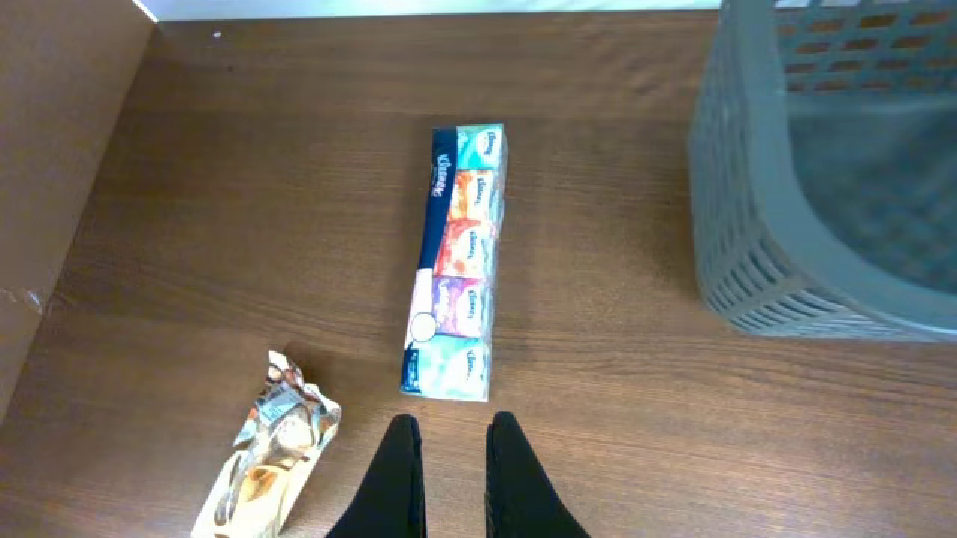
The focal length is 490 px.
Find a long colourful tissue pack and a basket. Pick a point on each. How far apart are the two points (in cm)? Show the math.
Long colourful tissue pack: pixel (446, 357), depth ≈ 42.3 cm
Basket: pixel (823, 144), depth ≈ 45.5 cm
Offset in the image plane ≈ 40.4 cm
Depth offset = 45.5 − 42.3 = 3.2 cm
Total distance = √(offset in the image plane² + depth offset²) = √(40.4² + 3.2²) = 40.5 cm
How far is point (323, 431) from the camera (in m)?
0.424
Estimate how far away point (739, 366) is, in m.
0.439
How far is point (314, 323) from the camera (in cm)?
51.9
